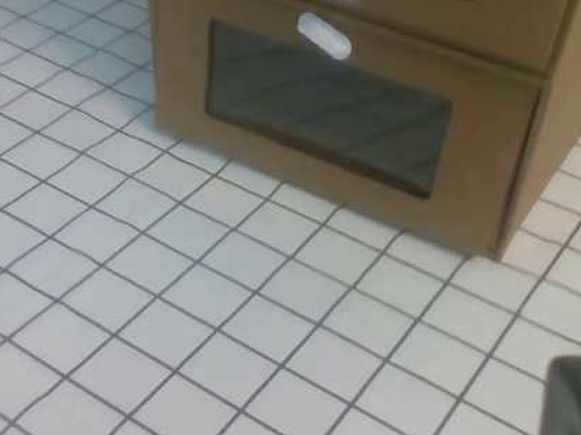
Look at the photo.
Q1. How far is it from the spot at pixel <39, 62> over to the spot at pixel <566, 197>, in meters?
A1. It comes to 0.451 meters.

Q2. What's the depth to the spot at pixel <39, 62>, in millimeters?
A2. Depth: 739 millimeters.

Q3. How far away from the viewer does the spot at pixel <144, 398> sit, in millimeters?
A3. 469 millimeters from the camera.

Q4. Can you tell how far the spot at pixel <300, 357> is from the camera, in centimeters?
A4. About 49.3 centimeters.

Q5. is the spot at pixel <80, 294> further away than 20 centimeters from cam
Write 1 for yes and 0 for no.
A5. 1

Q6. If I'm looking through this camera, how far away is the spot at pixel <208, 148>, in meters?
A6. That's 0.646 meters.

